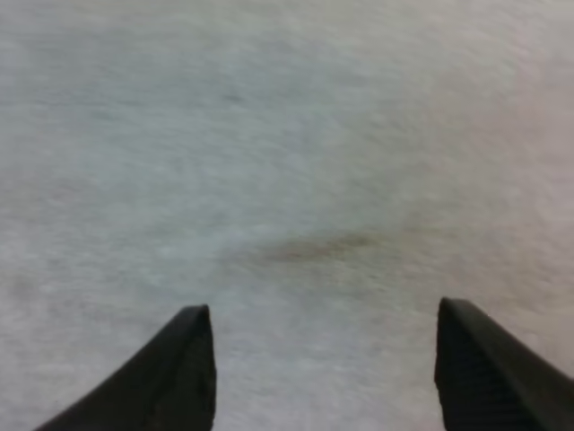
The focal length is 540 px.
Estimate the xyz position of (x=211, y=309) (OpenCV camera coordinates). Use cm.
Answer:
(-4.9, 5.1, 32.6)

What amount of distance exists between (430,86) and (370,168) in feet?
0.23

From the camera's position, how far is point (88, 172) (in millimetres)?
344

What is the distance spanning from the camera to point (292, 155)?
1.143ft

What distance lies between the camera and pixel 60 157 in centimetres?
34.5

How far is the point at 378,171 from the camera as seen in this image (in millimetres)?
347

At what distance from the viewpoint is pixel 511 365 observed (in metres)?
0.09

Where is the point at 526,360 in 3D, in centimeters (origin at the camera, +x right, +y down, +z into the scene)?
(3.9, 2.3, 9.4)

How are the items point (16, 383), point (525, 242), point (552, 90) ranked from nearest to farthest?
point (16, 383) < point (525, 242) < point (552, 90)

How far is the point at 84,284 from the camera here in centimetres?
32.8

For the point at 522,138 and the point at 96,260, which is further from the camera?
the point at 522,138

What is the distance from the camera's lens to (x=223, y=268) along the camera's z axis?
0.33 meters

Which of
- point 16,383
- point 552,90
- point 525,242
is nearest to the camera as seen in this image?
point 16,383

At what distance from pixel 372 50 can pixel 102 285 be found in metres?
0.23

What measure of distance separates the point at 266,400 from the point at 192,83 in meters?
0.20

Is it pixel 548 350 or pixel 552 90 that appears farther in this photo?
pixel 552 90

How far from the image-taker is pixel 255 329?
32.4 cm

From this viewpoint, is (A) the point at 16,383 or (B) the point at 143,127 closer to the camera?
(A) the point at 16,383

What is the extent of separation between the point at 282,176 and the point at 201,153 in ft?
0.17

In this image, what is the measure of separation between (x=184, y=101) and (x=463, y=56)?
0.19 meters

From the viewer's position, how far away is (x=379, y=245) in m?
0.34

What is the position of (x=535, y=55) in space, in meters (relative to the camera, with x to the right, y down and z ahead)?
(0.161, -0.112, 0.366)

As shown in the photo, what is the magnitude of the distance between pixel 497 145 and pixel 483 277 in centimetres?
8.6
